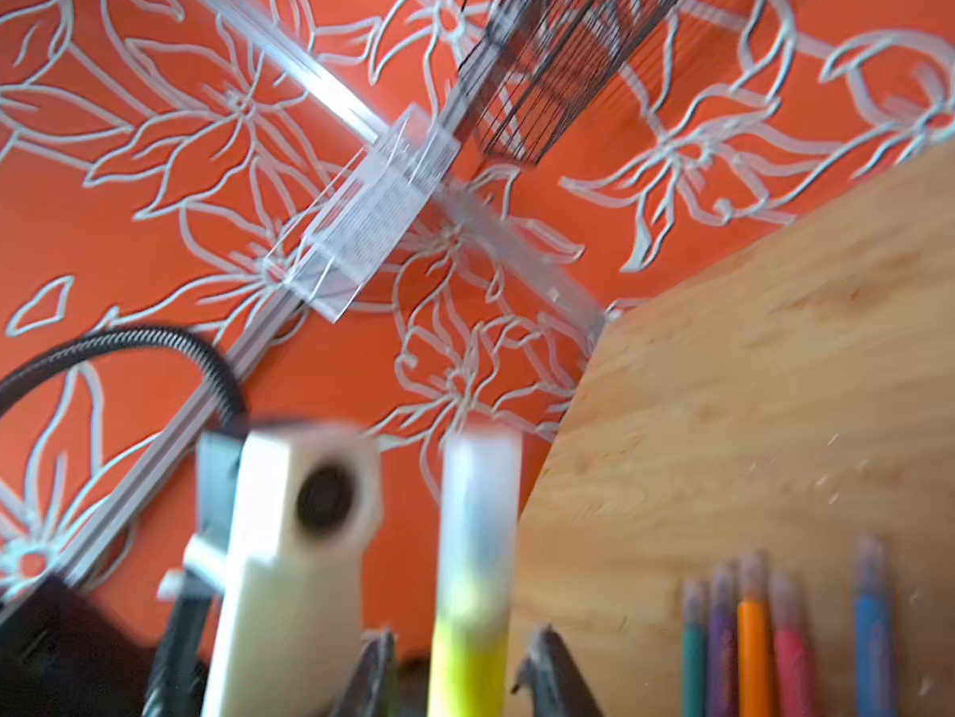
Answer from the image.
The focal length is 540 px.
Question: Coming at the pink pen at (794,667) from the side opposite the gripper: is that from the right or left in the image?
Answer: right

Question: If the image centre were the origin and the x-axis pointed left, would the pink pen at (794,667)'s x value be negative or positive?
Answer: negative

